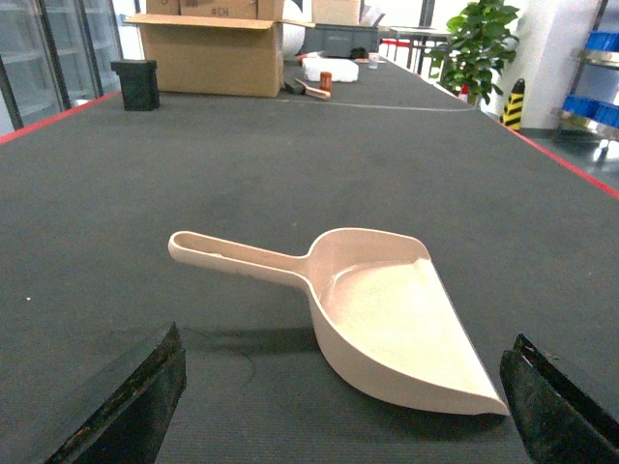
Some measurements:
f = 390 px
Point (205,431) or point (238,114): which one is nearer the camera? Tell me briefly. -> Closer: point (205,431)
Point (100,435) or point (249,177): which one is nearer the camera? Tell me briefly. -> Closer: point (100,435)
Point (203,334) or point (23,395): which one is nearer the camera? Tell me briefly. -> Closer: point (23,395)
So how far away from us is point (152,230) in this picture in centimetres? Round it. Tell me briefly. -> It's roughly 57 centimeters from the lens.
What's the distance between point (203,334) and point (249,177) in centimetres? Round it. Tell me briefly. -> Estimated: 47 centimeters.
